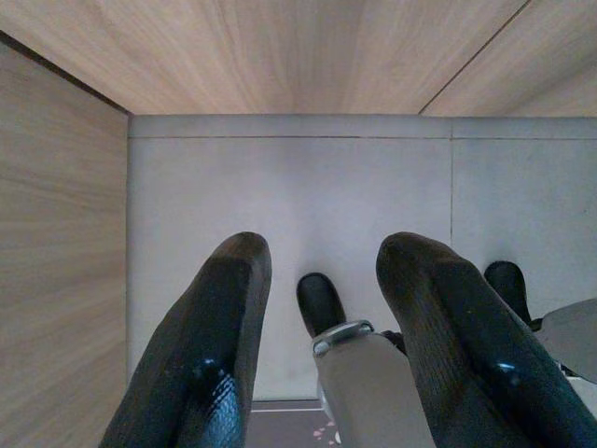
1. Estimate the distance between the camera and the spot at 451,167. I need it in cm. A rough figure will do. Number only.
66
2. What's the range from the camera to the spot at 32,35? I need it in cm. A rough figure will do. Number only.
38
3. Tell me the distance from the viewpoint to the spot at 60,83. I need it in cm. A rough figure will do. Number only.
46
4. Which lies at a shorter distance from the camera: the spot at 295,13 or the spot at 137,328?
spot at 295,13
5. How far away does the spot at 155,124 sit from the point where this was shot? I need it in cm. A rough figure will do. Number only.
67
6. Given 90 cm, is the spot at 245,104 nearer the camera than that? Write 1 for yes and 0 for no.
1
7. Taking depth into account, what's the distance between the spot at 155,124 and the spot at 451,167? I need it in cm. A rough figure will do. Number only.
53
